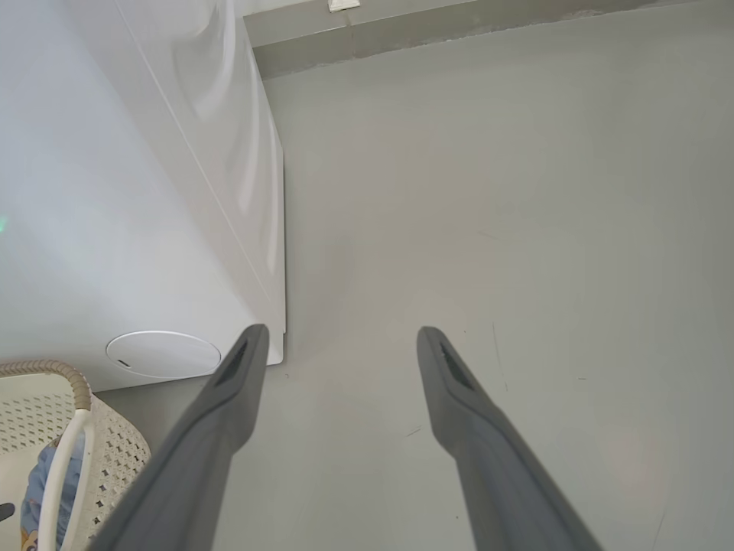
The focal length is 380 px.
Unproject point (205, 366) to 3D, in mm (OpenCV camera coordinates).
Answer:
(-165, 93, 372)

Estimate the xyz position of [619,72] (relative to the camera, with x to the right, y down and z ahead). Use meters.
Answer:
(0.407, -0.328, 0.632)

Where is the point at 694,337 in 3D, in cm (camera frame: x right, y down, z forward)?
(30.1, 5.7, 36.7)

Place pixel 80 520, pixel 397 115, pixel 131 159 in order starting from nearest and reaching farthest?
1. pixel 131 159
2. pixel 80 520
3. pixel 397 115

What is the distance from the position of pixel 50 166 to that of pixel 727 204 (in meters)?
0.632

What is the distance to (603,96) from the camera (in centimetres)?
59.7

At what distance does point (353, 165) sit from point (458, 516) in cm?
46.2

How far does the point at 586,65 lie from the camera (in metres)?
0.656

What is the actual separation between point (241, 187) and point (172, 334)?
0.143 metres

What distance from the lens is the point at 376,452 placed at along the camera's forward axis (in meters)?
0.347

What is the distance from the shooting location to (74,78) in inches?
5.75

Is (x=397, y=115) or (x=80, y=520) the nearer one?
(x=80, y=520)

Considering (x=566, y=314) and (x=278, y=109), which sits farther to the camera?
(x=278, y=109)

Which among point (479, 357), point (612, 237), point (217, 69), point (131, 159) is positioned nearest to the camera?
point (131, 159)

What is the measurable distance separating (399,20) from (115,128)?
2.372 feet

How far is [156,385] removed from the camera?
0.405 meters

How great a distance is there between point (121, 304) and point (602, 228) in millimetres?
501

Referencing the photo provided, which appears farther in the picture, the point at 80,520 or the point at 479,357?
the point at 479,357

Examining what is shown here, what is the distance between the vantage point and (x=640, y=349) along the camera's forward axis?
1.208 feet

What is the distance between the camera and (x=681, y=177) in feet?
1.585

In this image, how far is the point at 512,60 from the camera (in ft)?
2.279

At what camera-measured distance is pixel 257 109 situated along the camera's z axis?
0.440 metres

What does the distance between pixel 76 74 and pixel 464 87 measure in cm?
63.7
